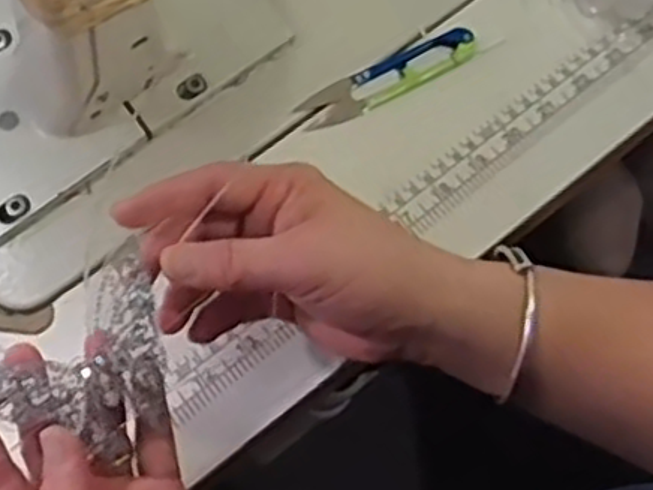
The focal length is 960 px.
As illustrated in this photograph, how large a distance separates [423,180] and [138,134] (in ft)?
0.492

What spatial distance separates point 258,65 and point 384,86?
0.069m

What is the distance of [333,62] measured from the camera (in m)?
0.527

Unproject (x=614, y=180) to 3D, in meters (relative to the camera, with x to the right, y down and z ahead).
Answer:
(0.205, -0.049, 0.725)

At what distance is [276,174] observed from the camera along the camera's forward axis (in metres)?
0.396

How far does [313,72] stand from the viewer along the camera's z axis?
20.74 inches

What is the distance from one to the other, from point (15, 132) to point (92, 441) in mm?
185

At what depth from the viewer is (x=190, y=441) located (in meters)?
0.451

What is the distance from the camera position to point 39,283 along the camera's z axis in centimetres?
47.2

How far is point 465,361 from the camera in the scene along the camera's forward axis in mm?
409

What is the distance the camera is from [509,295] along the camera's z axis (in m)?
0.403

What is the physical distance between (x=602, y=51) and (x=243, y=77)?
0.641 ft

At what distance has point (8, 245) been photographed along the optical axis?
18.56 inches

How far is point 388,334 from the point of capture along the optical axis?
393 mm

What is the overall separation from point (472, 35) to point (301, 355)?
0.649ft

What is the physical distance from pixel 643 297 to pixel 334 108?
185 mm

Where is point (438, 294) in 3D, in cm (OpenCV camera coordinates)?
(4.2, 1.8, 39.0)

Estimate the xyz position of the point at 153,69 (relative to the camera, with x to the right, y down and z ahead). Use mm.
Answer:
(-90, -90, 479)
